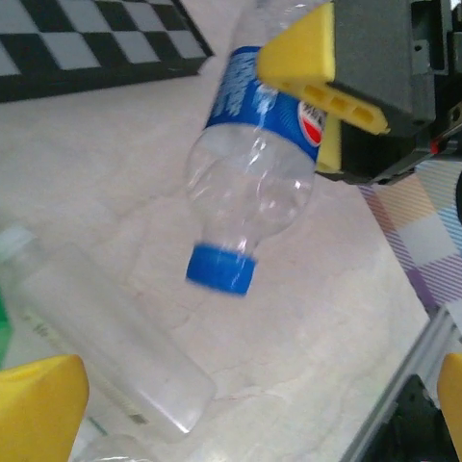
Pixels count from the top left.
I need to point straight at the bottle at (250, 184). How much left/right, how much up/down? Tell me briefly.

Approximately 0.2in to the left and 0.7in up.

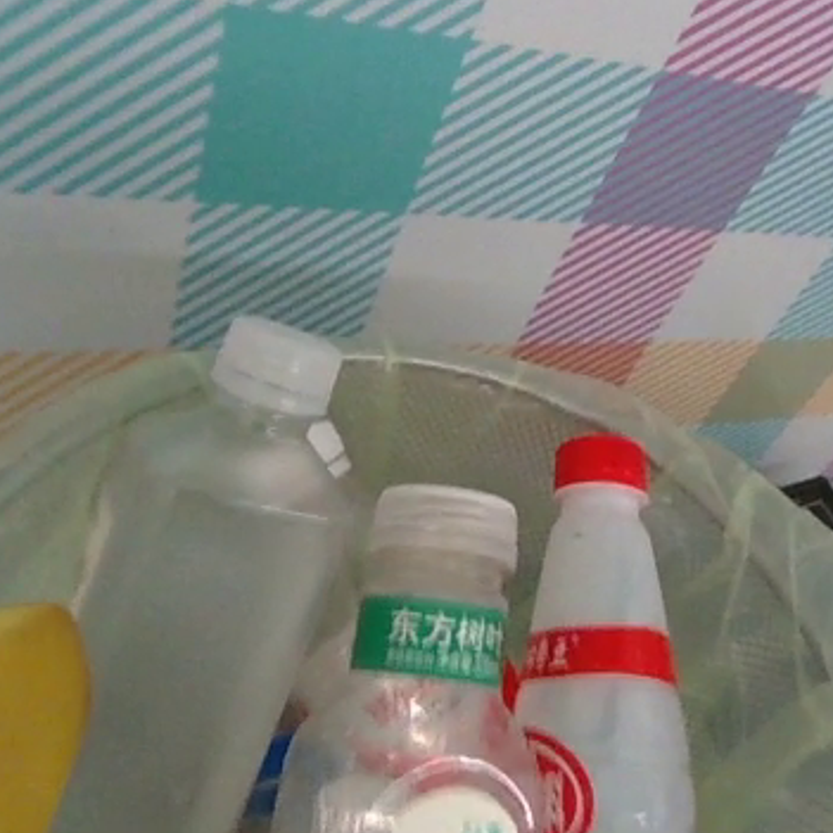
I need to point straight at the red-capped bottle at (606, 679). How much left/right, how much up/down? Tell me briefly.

Approximately 0.7in to the right and 5.1in down.

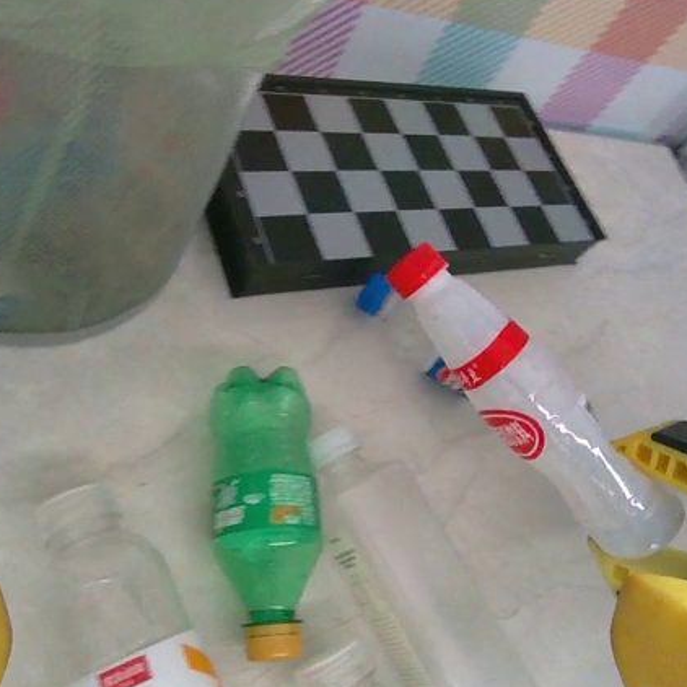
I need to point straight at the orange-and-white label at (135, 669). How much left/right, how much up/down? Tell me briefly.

Approximately 2.9in to the left and 6.5in down.

